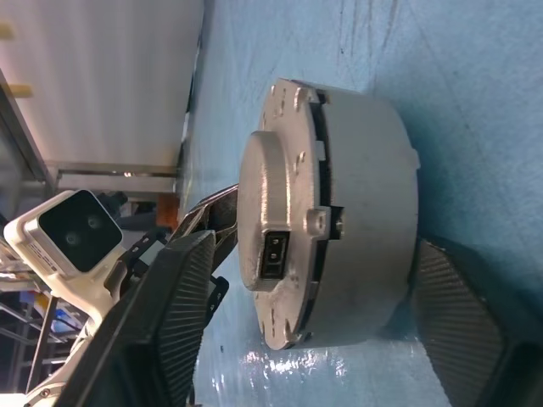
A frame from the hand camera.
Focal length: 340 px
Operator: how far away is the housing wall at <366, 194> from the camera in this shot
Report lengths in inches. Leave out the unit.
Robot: 3.2
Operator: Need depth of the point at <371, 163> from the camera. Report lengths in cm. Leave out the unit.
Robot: 8.5
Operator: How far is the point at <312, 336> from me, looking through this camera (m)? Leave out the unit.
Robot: 0.095
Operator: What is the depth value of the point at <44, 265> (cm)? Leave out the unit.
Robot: 18.0
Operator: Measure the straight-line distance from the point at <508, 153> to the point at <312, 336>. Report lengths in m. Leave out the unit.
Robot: 0.069
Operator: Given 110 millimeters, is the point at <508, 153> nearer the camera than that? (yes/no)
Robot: yes
